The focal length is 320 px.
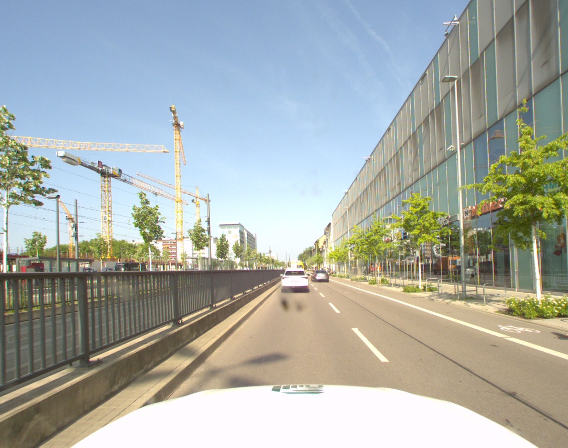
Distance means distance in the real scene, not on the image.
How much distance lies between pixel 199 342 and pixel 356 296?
12.1 metres

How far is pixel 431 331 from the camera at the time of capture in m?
7.28

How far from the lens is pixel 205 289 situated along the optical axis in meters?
7.69

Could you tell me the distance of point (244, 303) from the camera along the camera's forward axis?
12.0 m

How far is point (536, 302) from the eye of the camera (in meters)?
9.06

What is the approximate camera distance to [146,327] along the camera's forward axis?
4658 mm

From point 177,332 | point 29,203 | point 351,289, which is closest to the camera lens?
point 177,332

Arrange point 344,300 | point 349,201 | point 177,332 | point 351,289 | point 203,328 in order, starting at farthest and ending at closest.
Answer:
point 349,201 → point 351,289 → point 344,300 → point 203,328 → point 177,332

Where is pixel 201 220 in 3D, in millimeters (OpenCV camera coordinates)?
(-7763, -197, 30594)

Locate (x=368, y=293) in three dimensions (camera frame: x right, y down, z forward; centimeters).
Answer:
(528, 429, 1933)

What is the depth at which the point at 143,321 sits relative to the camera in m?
4.59

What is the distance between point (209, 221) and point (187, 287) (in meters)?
29.7

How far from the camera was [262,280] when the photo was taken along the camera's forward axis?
19584 millimetres

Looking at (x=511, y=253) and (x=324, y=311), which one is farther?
(x=511, y=253)

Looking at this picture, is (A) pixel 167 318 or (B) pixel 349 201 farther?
(B) pixel 349 201

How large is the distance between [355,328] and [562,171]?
707cm

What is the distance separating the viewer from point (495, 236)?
37.2ft

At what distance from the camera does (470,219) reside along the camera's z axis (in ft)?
67.0

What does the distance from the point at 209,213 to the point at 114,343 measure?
107 ft

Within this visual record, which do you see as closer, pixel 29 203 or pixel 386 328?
pixel 386 328

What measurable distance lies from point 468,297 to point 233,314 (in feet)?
36.1

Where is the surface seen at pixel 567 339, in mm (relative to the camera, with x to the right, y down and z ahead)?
(5991, 2405, 6259)

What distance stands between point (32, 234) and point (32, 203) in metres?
25.4
